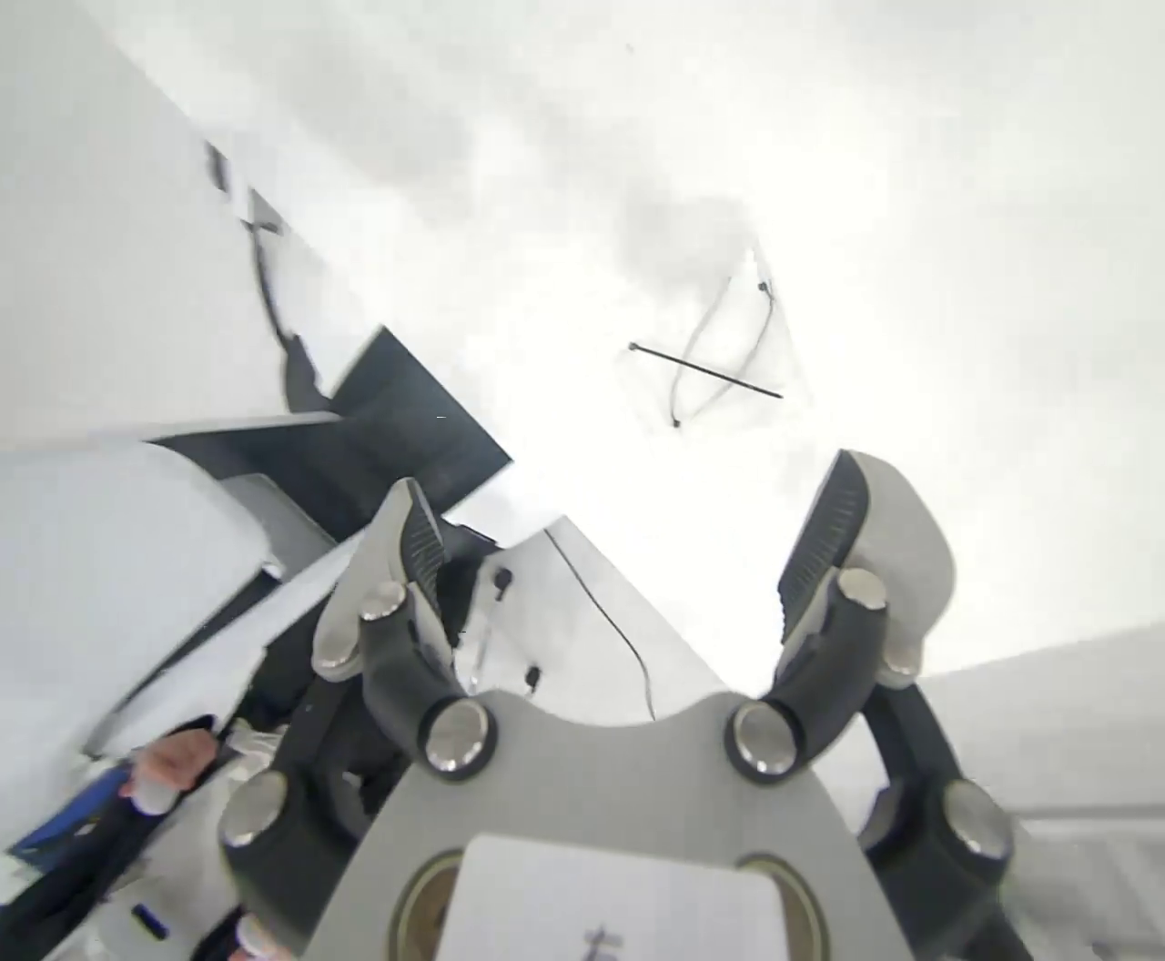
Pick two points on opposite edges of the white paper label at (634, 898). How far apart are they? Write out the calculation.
Physical span ≈ 3.6 cm
Opposite edges: (453, 898), (779, 898)
Span in the image = 779 − 453 = 326 px
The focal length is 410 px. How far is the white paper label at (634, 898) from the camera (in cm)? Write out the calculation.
Depth = focal length × physical span ÷ span in the image = 410 × 3.6 ÷ 326 = 4.5 cm
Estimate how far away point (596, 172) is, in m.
0.23
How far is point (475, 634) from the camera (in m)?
1.60
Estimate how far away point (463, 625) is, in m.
0.94
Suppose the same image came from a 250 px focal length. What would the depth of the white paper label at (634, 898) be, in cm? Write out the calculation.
Depth = focal length × physical span ÷ span in the image = 250 × 3.6 ÷ 326 = 2.8 cm
